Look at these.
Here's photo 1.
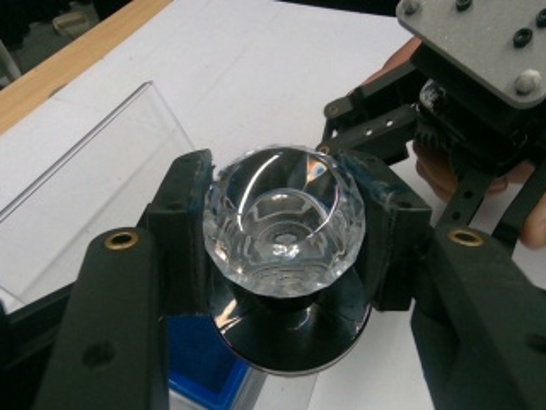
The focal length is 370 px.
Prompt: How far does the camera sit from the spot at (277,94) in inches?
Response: 14.3 in

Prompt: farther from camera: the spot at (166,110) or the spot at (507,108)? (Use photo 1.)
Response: the spot at (166,110)

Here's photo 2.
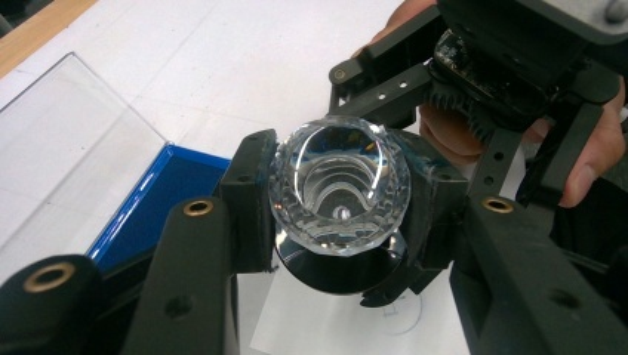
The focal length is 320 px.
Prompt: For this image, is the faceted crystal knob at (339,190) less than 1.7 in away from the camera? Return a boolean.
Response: false

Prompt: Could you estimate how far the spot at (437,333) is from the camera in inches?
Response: 7.3 in

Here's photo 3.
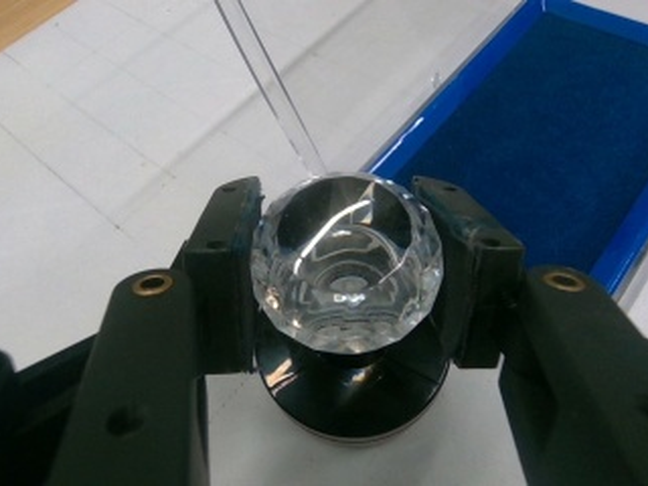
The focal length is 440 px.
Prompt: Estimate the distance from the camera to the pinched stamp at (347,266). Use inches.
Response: 3.7 in

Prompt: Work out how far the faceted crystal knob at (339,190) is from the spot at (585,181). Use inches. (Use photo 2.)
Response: 3.9 in

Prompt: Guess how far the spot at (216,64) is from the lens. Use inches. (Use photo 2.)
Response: 12.9 in

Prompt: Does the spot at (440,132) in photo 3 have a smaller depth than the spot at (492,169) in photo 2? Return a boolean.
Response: false

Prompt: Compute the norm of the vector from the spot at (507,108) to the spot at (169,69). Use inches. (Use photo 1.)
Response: 13.9 in

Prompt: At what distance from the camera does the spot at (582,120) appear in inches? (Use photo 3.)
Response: 6.1 in

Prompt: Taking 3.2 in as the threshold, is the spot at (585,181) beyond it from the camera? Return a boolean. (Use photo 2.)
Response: true

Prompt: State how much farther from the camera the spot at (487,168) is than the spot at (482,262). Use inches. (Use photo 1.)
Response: 3.3 in

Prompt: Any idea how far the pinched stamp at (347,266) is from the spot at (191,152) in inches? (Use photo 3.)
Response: 4.7 in

